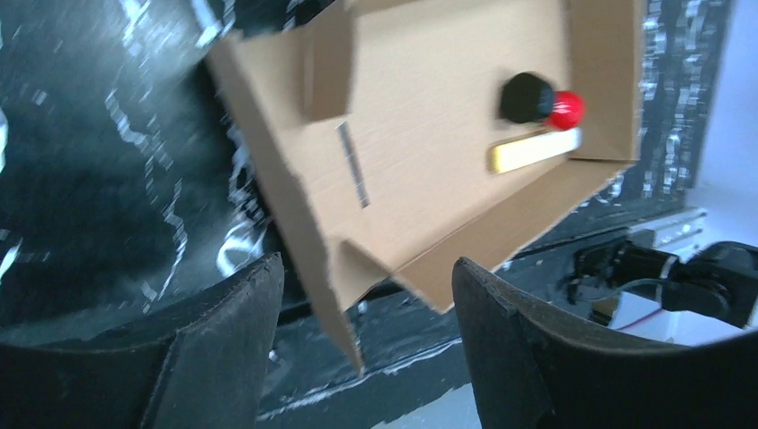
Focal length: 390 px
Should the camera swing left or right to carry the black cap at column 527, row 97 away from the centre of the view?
Left.
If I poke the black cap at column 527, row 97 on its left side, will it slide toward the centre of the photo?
No.
